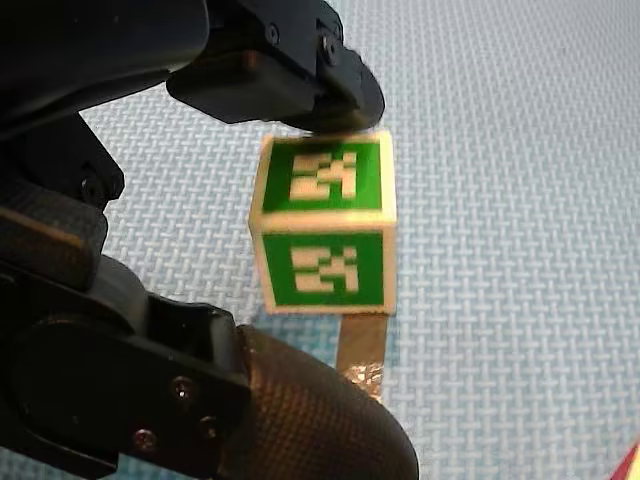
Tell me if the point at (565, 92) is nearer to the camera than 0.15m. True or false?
False
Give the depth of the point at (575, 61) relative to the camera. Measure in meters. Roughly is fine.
That's 0.30m.
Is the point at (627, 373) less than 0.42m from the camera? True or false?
True
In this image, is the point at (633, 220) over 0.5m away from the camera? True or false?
False
